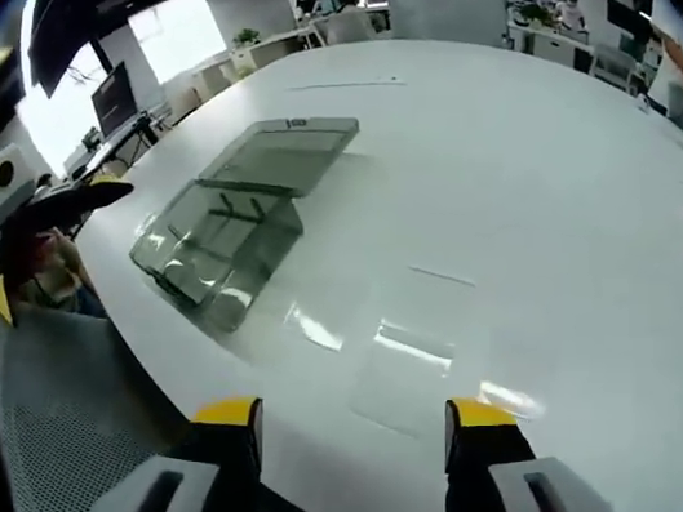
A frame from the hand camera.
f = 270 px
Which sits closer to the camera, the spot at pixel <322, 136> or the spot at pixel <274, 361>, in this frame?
The spot at pixel <274, 361> is closer.
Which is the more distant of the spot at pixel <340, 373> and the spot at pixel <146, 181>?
That's the spot at pixel <146, 181>.
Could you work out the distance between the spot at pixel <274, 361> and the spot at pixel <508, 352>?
roughly 0.156 meters
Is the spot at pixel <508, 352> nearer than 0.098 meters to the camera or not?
No.
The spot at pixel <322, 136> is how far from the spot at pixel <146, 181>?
Just about 0.466 meters.
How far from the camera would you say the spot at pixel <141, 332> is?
I'd say 0.223 meters.
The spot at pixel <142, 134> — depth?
0.794 meters, roughly.
